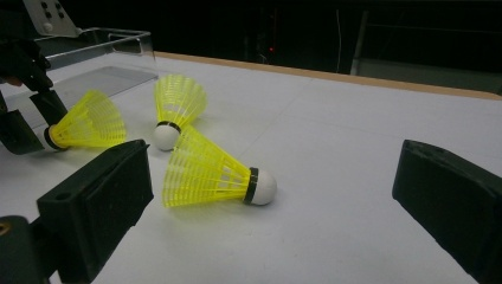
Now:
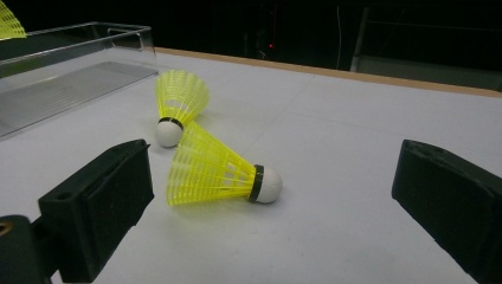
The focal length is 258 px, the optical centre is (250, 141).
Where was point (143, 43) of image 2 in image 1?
[143, 48]
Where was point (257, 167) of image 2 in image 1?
[252, 169]
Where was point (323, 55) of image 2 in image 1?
[323, 58]
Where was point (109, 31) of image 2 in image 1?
[110, 36]
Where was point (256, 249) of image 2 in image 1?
[250, 250]
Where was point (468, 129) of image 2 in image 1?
[463, 131]
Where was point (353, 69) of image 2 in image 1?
[353, 72]
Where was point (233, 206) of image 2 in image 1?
[229, 208]
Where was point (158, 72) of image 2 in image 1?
[157, 77]
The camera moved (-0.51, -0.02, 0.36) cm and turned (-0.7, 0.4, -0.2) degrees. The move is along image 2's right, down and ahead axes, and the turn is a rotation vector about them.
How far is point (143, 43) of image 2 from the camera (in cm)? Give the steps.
In image 1: (143, 48)
Lens distortion: small
With the camera's turn undone = (143, 48) rotated by (0.7, -0.4, 0.2) degrees = (141, 44)
Disparity in x = 141 - 143 = -2 px, too small to triangulate
Estimated depth ≈ 41.0 cm
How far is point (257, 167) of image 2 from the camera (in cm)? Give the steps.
In image 1: (252, 169)
Lens distortion: small
With the camera's turn undone = (252, 169) rotated by (0.7, -0.4, 0.2) degrees = (250, 166)
Disparity in x = 250 - 257 = -7 px, too small to triangulate
Estimated depth ≈ 19.1 cm
